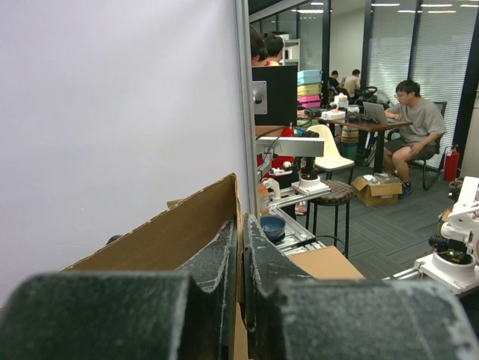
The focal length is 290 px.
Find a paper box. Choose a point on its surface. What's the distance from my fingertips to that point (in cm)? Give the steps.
Where the fingertips would meet: pixel (240, 217), depth ≈ 14.9 cm
Paper box: pixel (383, 190), depth ≈ 297.2 cm
Ahead = object depth - fingertip depth = 297.2 - 14.9 = 282.3 cm
Right of the fingertips ≈ 142.4 cm
Down from the fingertips ≈ 8.1 cm
Distance = √(ahead² + right² + down²) = √(282.3² + 142.4² + 8.1²) = 316.3 cm
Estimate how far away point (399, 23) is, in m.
3.853
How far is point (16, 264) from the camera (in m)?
0.759
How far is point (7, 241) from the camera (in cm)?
73.5
